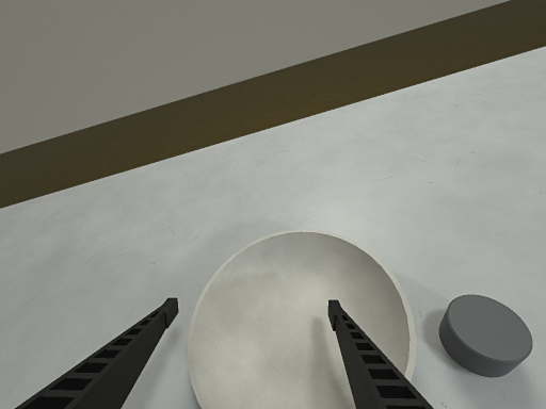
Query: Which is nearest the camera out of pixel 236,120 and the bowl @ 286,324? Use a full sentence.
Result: Of pixel 236,120 and the bowl @ 286,324, nearest the camera position is the bowl @ 286,324.
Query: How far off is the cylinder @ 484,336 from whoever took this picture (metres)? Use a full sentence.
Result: The distance between the lens and the cylinder @ 484,336 is 0.13 m.
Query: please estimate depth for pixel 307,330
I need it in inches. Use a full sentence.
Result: The depth of pixel 307,330 is 7 in.
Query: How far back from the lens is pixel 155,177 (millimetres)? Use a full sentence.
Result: Pixel 155,177 sits 414 mm from the camera.
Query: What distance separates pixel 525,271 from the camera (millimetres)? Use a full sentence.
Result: Along the camera's viewing axis, pixel 525,271 is 172 mm out.
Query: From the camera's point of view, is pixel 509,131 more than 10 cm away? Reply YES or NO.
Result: YES
